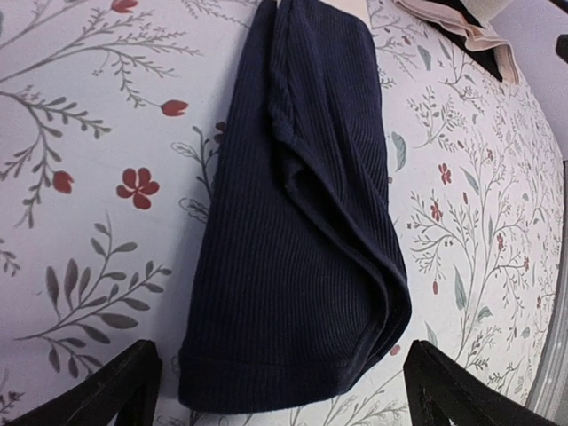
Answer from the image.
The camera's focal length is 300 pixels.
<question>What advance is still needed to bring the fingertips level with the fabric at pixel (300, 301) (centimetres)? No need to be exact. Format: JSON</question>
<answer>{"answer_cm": 3}</answer>
